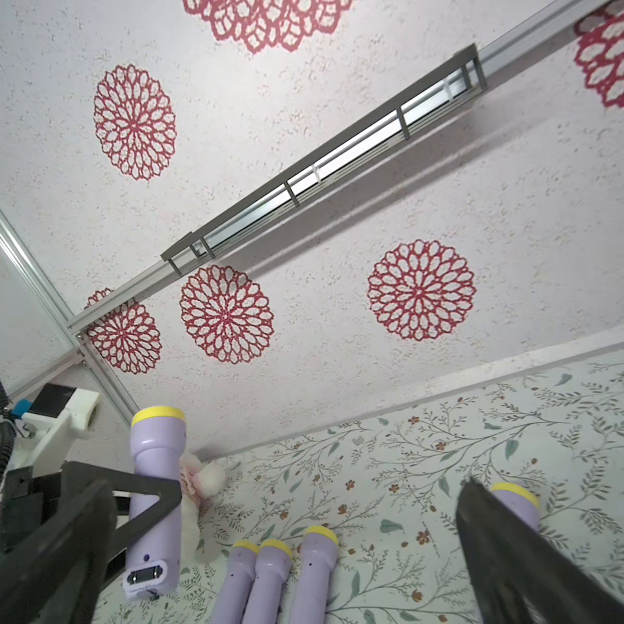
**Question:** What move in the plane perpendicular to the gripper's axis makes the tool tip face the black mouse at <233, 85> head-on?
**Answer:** There isn't a black mouse in this view.

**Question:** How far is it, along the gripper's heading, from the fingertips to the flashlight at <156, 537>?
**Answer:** 79 millimeters ahead.

